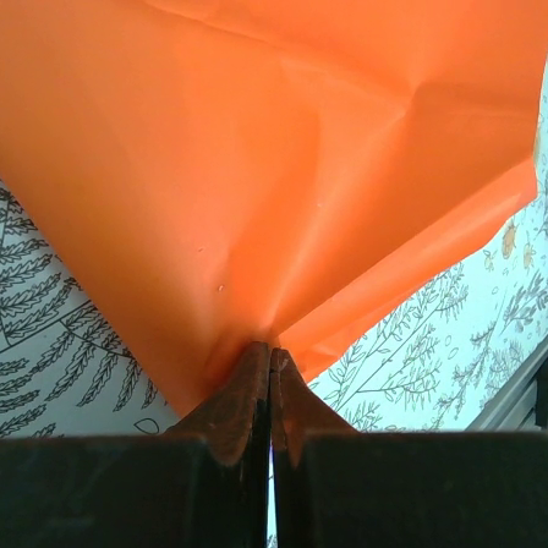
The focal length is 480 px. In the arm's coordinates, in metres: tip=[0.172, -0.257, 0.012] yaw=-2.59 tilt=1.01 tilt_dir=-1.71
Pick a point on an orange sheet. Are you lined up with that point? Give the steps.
Orange sheet: pixel (246, 170)
Going straight down, the gripper lands at: (258, 352)
Offset right in the image: about -0.007 m
Offset up in the image: about 0.055 m
Image right, in the arm's axes = (cos(yaw), sin(yaw)) = (cos(-2.59), sin(-2.59)) = (-0.852, -0.524)
Image up, in the arm's axes = (-sin(yaw), cos(yaw)) = (0.524, -0.852)
Move = offset right * image right + offset up * image up = -0.007 * (-0.852, -0.524) + 0.055 * (0.524, -0.852) = (0.035, -0.043) m
Target = tip + move = (0.172, -0.257) + (0.035, -0.043) = (0.207, -0.300) m
Length of the move = sqrt(0.035^2 + (-0.043)^2) = 0.055 m
Lined up (within 0.02 m)? 0.055 >= 0.02, so no
